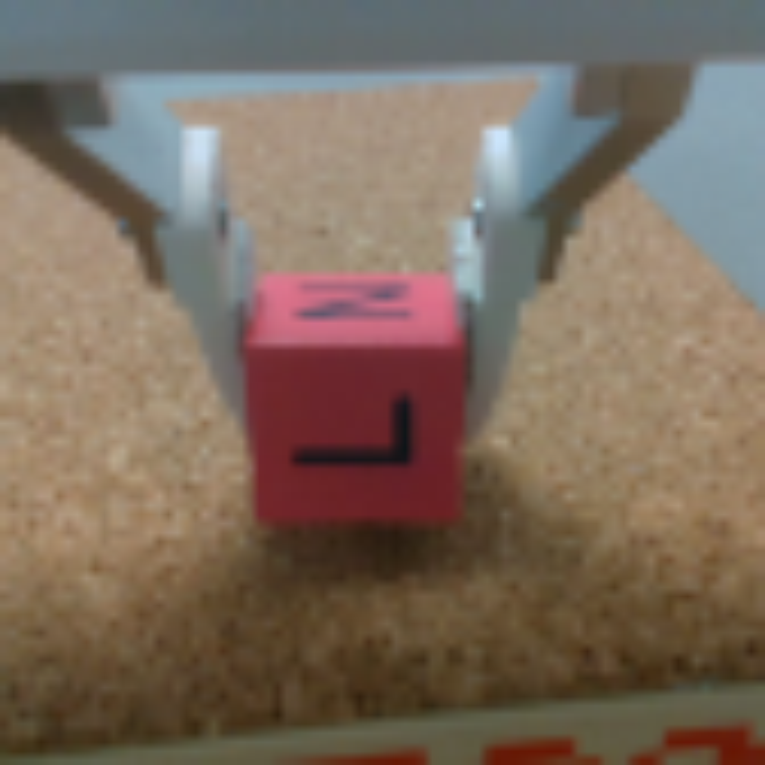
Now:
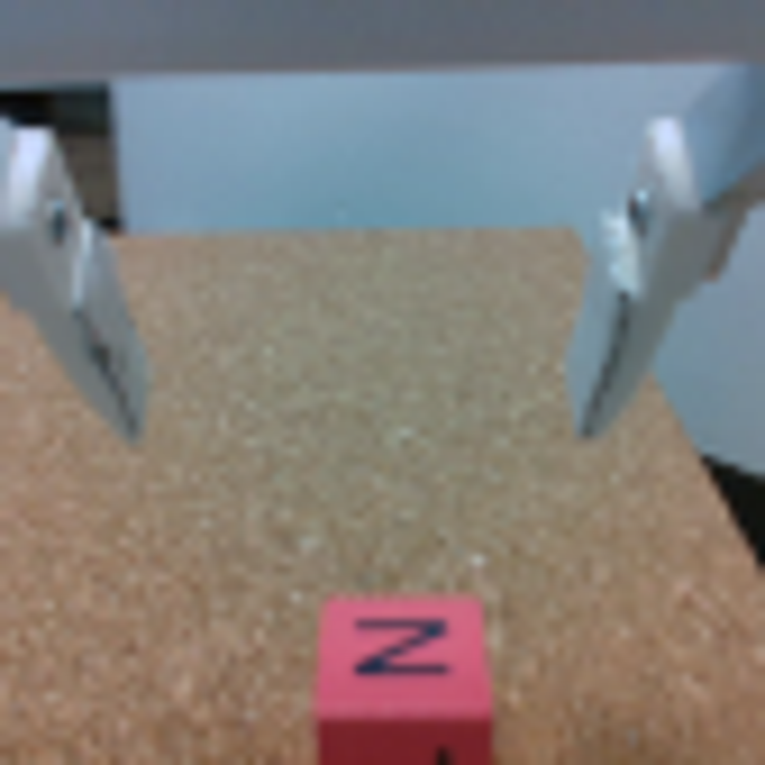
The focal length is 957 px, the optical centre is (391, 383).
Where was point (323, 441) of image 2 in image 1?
[277, 252]
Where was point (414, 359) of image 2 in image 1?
[376, 185]
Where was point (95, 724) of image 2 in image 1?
[12, 493]
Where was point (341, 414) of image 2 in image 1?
[297, 230]
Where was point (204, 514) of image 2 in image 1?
[144, 315]
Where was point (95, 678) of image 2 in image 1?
[14, 455]
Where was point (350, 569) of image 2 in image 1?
hidden
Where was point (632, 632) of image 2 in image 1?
[631, 382]
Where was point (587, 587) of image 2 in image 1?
[577, 348]
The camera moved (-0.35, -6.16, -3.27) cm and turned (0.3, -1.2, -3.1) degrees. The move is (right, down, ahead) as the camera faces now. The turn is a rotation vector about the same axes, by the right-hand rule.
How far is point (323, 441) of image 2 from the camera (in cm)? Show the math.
Same point in image 1: (277, 252)
Lens distortion: small
Without the rotation = (277, 252) rotated by (-0.3, 1.2, 3.1) degrees = (304, 252)
Disparity in y = 252 - 441 = -189 px
Pixels from centre = 252 - 383 = -131 px
Depth = (focal length * move down - pixels from centre * move ahead) / disparity = (957 * (-6.16) - (-131) * (-3.27)) / (-189) = (-5895.12 - 428.37) / (-189) = -6323.49 / (-189) = 33.5 cm
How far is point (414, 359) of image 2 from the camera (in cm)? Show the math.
Same point in image 1: (376, 185)
Lens distortion: small
Without the rotation = (376, 185) rotated by (-0.3, 1.2, 3.1) degrees = (407, 190)
Disparity in y = 190 - 359 = -169 px
Pixels from centre = 190 - 383 = -193 px
Depth = (focal length * move down - pixels from centre * move ahead) / disparity = (957 * (-6.16) - (-193) * (-3.27)) / (-169) = (-5895.12 - 631.11) / (-169) = -6526.23 / (-169) = 38.6 cm
